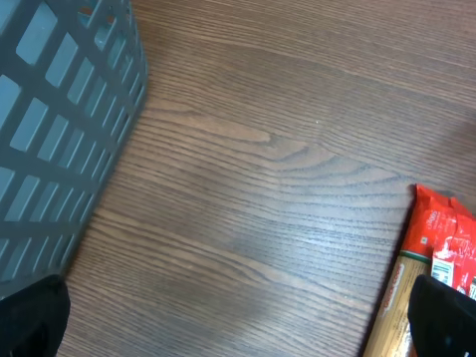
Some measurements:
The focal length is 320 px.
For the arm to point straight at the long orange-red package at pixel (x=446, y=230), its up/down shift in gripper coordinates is 88 mm down.
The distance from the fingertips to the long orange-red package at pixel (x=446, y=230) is 254 mm.
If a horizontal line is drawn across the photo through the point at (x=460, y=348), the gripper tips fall above it.
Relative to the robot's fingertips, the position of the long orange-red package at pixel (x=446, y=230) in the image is higher.
